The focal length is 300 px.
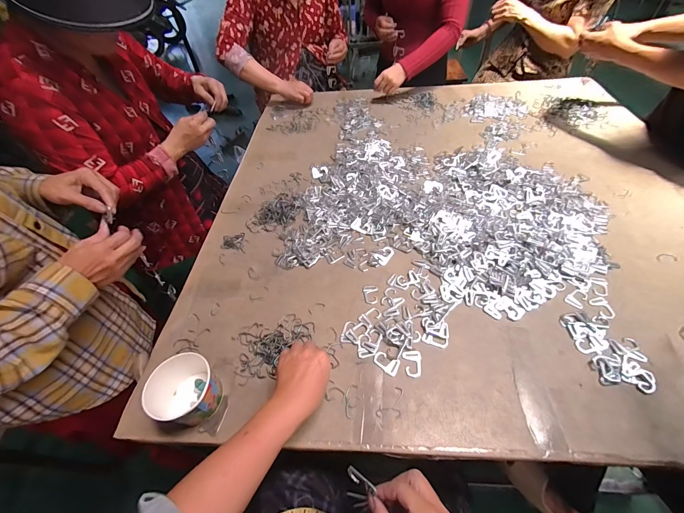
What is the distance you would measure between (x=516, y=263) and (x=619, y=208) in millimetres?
338

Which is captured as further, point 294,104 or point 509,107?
point 294,104

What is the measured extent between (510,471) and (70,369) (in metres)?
1.132

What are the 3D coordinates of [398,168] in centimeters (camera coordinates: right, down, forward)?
(15.8, -24.6, 84.4)

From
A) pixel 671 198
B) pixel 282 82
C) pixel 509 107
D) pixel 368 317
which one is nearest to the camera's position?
pixel 368 317

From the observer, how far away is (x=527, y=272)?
57.5 centimetres

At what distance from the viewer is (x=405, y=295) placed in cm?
58.7

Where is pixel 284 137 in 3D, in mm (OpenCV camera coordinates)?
(-195, -406, 1025)

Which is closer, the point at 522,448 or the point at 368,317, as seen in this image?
the point at 522,448

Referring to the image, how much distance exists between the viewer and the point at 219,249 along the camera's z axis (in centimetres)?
70.7

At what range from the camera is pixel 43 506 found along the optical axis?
1102 millimetres

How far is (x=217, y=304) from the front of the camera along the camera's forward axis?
61.5cm

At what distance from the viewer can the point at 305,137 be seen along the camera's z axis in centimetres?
101.1

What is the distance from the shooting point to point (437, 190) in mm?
769

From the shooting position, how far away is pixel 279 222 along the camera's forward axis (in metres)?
0.745

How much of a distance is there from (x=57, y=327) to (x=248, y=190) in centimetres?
53.3

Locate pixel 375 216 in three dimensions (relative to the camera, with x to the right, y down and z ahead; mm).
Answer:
(80, -97, 720)

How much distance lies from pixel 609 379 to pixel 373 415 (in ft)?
1.197

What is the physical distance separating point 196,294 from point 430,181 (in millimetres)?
628

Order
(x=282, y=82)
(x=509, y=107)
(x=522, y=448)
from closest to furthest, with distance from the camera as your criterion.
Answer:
(x=522, y=448) < (x=509, y=107) < (x=282, y=82)

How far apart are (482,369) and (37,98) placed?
930mm

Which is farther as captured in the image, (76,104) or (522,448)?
(76,104)

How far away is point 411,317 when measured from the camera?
55.7cm
